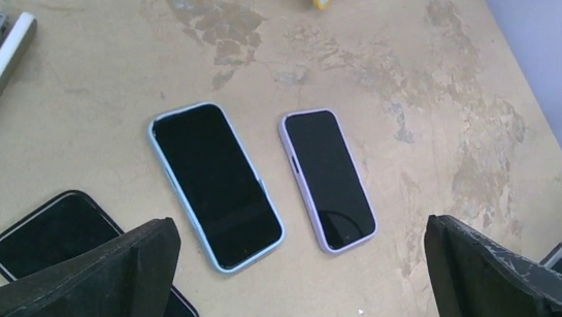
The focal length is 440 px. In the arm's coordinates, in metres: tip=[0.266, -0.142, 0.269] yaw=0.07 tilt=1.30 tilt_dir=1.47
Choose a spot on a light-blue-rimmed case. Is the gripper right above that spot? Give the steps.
Light-blue-rimmed case: at (172, 177)
Spot straight below the gripper: (147, 296)
Gap right in the image ≈ 0.003 m
Gap up in the image ≈ 0.098 m
Image right, in the arm's axes = (cos(yaw), sin(yaw)) = (cos(0.07), sin(0.07)) = (0.998, 0.070)
Image up, in the arm's axes = (-sin(yaw), cos(yaw)) = (-0.070, 0.998)
Move = gap right × image right + gap up × image up = 0.003 × (0.998, 0.070) + 0.098 × (-0.070, 0.998) = (-0.004, 0.098) m
Target = tip + move = (0.266, -0.142) + (-0.004, 0.098) = (0.262, -0.044) m
Length of the move = √((-0.004)² + 0.098²) = 0.098 m
Lined up (within 0.02 m)? 0.098 ≥ 0.02, so no
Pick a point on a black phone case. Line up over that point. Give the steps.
Black phone case: at (51, 202)
Spot straight below the gripper: (147, 296)
Gap right in the image ≈ -0.081 m
Gap up in the image ≈ 0.061 m
Image right, in the arm's axes = (cos(yaw), sin(yaw)) = (cos(0.07), sin(0.07)) = (0.998, 0.070)
Image up, in the arm's axes = (-sin(yaw), cos(yaw)) = (-0.070, 0.998)
Move = gap right × image right + gap up × image up = -0.081 × (0.998, 0.070) + 0.061 × (-0.070, 0.998) = (-0.085, 0.055) m
Target = tip + move = (0.266, -0.142) + (-0.085, 0.055) = (0.181, -0.087) m
Length of the move = √((-0.085)² + 0.055²) = 0.101 m
Lined up already (within 0.02 m)? 0.101 ≥ 0.02, so no
